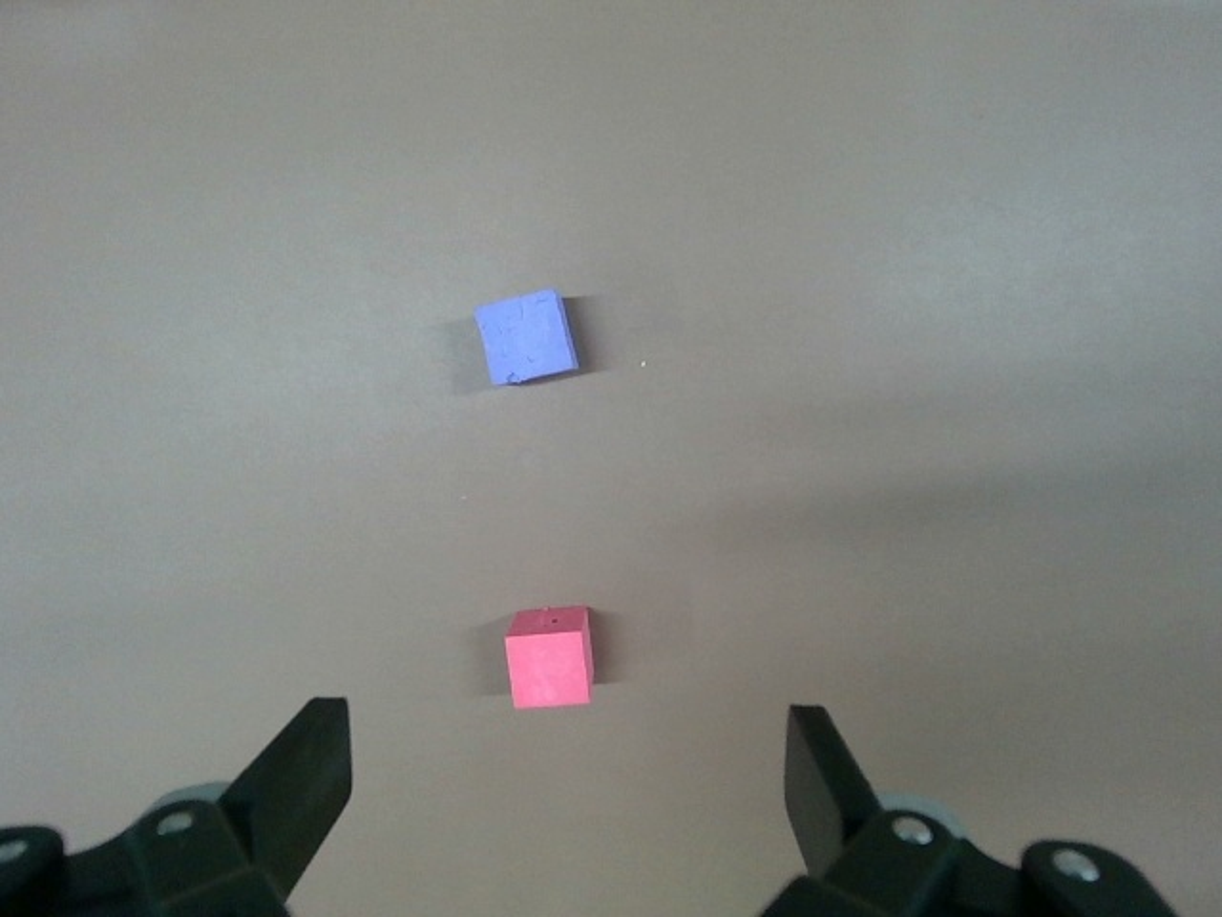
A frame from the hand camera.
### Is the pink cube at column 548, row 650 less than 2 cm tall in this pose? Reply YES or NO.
NO

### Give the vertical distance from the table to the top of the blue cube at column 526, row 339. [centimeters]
~5.4 cm

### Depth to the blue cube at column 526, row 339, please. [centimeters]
~54.4 cm

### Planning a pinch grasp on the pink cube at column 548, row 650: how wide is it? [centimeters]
~6.5 cm

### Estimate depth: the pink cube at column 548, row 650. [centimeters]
~57.3 cm

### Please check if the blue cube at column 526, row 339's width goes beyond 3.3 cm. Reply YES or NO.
YES

